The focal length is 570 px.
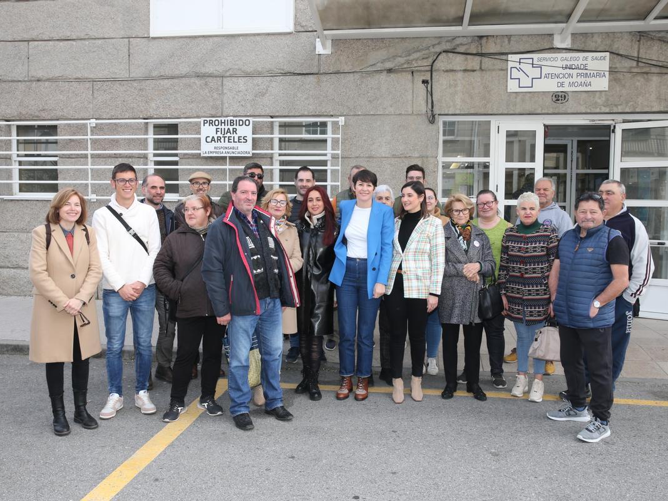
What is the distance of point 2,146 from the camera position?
30.4ft

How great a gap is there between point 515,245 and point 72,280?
11.6 ft

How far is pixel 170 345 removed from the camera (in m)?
5.50

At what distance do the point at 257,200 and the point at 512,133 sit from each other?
14.4 ft

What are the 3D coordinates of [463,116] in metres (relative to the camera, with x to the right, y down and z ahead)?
(1.90, -1.96, 8.36)

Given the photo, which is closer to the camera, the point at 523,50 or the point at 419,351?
the point at 419,351

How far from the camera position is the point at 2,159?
9.27 m

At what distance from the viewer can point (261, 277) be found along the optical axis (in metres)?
4.27

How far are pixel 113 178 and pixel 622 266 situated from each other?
3.95m

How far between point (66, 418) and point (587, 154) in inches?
409

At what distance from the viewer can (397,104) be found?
8241 millimetres

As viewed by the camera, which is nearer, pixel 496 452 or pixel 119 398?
pixel 496 452

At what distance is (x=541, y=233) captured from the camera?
15.6 feet

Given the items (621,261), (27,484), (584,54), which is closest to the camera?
(27,484)

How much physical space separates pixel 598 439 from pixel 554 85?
5.50m

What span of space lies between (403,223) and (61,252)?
2.71m

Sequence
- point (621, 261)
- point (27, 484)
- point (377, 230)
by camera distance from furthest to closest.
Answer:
point (377, 230) > point (621, 261) > point (27, 484)

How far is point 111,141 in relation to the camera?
897cm

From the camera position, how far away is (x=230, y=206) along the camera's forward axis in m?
4.26

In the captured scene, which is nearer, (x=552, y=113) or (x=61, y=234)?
(x=61, y=234)

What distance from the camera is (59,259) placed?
162 inches

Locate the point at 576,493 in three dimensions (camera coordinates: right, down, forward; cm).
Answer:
(140, 140, 328)

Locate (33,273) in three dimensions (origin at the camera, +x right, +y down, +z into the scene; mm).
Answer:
(-2111, 161, 4004)
